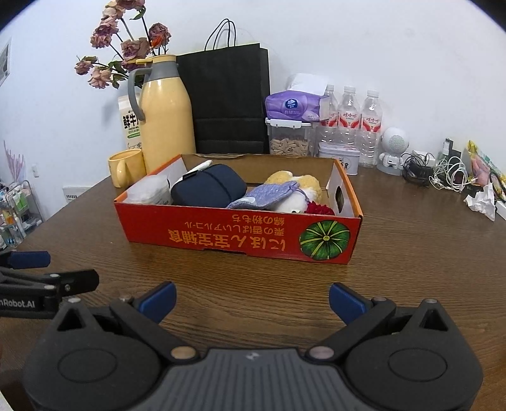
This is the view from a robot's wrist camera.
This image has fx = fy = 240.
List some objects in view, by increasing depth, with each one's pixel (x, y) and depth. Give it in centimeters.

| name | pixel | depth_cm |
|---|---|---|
| red cardboard box | [321, 238] | 26.5 |
| yellow plush toy | [297, 202] | 32.9 |
| dark blue case | [218, 185] | 33.9 |
| yellow thermos jug | [163, 113] | 46.3 |
| purple tissue pack | [293, 105] | 48.8 |
| crumpled white tissue | [316, 85] | 50.0 |
| yellow mug | [126, 167] | 50.1 |
| clear plastic bottle | [372, 113] | 52.8 |
| black paper bag | [227, 88] | 52.9 |
| clear plastic bottle | [348, 110] | 54.6 |
| clear food container | [286, 137] | 54.8 |
| clear plastic bottle | [326, 131] | 58.5 |

